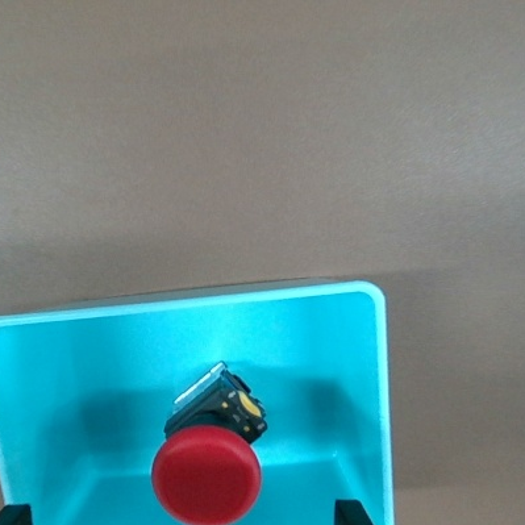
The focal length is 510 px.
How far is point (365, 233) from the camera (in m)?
0.231
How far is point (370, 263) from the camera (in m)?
0.233
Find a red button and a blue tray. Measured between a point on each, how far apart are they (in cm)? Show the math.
Red button: at (207, 470), depth ≈ 17.3 cm
Blue tray: at (80, 382), depth ≈ 25.0 cm
Difference across the image ≈ 6.7 cm
Depth difference = 25.0 - 17.3 = 7.7 cm
Straight-line distance = √(difference across the image² + depth difference²) = √(6.7² + 7.7²) = 10.2 cm
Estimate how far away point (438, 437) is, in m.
0.249
